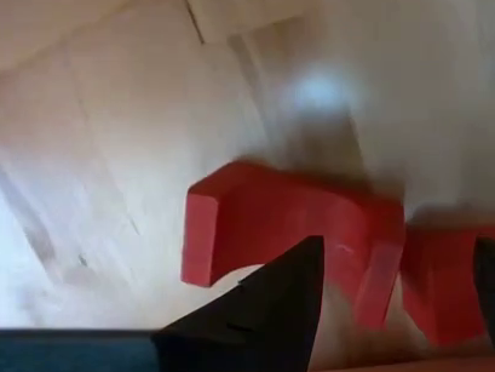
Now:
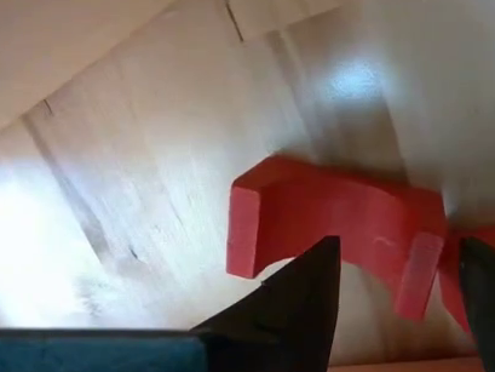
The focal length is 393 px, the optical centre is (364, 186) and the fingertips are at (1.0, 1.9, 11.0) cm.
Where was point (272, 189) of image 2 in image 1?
[232, 196]
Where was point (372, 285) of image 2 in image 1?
[332, 291]
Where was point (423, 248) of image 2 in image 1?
[384, 255]
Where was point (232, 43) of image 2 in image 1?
[193, 45]
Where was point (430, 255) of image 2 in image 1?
[390, 261]
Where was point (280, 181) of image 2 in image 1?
[239, 187]
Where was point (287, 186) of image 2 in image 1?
[247, 192]
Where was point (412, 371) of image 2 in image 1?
out of view
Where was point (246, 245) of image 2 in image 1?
[202, 253]
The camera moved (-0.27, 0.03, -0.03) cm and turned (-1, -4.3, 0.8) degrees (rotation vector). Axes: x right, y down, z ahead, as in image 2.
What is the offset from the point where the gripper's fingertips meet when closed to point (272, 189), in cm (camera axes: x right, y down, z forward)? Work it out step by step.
Same point in image 1: (232, 196)
Lens distortion: small
Corrected for the turn = (232, 196) rotated by (1, 4.3, -0.8) degrees = (264, 191)
Disparity in x = 264 - 272 = -8 px, too small to triangulate
Estimated depth ~ 10.7 cm
Right of the camera = (x - centre x) * depth / focal length = (272 - 364) * 10.7 / 393 = -2.5 cm
Down from the camera = (y - centre y) * depth / focal length = (189 - 186) * 10.7 / 393 = 0.1 cm
Offset = (right, down, depth) - fingertips = (-2.5, 0.1, 10.7) - (1.0, 1.9, 11.0) = (-3.5, -1.8, -0.3) cm
Is that point where the fingertips would close? no
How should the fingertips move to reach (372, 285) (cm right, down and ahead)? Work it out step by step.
Same point in image 1: (332, 291)
Lens distortion: small
Corrected for the turn = (332, 291) rotated by (1, 4.3, -0.8) degrees = (363, 284)
Disparity in x = 363 - 372 = -9 px, too small to triangulate
Estimated depth ~ 13.7 cm
Right of the camera = (x - centre x) * depth / focal length = (372 - 364) * 13.7 / 393 = 0.3 cm
Down from the camera = (y - centre y) * depth / focal length = (285 - 186) * 13.7 / 393 = 3.5 cm
Offset = (right, down, depth) - fingertips = (0.3, 3.5, 13.7) - (1.0, 1.9, 11.0) = (-0.7, 1.6, 2.7) cm
Is that point where the fingertips would close? no
